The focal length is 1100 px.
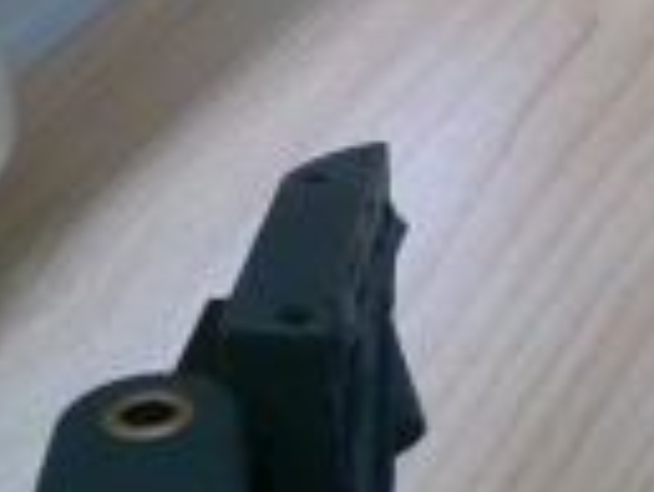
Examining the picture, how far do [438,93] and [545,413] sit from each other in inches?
3.08

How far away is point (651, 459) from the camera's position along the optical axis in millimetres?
214

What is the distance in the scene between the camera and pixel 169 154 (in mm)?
234

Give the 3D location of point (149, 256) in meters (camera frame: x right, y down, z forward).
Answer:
(-0.034, 0.002, 0.222)

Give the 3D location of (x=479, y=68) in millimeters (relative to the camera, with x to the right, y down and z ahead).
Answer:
(36, -42, 255)

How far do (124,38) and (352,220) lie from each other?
16.6 cm

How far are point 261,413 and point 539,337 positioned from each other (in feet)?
0.499

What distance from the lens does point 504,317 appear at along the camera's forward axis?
0.225 metres

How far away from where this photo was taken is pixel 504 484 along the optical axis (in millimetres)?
208

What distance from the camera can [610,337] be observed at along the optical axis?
0.225m

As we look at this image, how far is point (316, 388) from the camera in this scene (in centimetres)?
7.8

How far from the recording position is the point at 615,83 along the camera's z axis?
0.259 m

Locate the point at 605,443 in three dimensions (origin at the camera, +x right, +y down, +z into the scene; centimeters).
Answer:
(5.6, 3.9, 21.4)

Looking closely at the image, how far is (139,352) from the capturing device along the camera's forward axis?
0.212 meters

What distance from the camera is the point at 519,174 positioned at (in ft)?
0.794

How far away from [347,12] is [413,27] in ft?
0.052

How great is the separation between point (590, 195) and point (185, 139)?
89 millimetres
